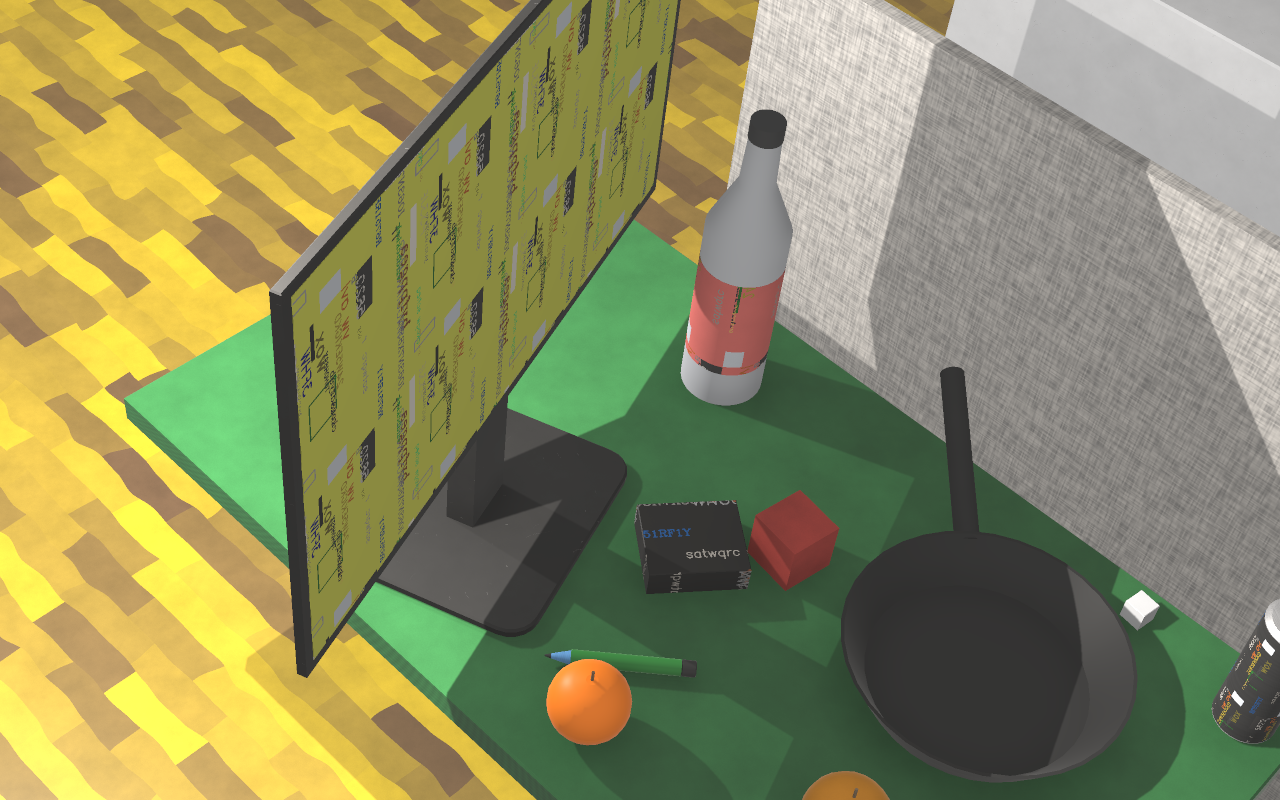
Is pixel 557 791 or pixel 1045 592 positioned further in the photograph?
pixel 1045 592

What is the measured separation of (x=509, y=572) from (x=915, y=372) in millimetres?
821

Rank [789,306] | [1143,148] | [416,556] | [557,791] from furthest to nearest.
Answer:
[1143,148], [789,306], [416,556], [557,791]

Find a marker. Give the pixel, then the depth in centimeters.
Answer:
(632,662), 145.4 centimeters

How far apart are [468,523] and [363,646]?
1.044m

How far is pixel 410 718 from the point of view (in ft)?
8.041

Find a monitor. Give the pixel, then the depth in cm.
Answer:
(461,328), 128.6 cm

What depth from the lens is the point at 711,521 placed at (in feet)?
5.060

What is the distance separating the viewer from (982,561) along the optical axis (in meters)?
1.544

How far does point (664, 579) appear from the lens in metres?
1.505

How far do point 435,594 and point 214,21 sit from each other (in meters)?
2.241

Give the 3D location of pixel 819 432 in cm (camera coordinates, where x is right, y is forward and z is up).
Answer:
(16.4, 166.1, -3.0)

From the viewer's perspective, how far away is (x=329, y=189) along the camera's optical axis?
10.353ft

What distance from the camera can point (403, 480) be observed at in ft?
4.236

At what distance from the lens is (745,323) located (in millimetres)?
1595

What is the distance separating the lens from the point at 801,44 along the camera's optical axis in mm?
2040

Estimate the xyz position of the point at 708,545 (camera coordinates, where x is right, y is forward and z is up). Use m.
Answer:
(0.057, 1.524, -0.122)

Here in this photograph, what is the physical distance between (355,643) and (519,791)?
323 millimetres

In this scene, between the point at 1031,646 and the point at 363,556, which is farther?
the point at 1031,646
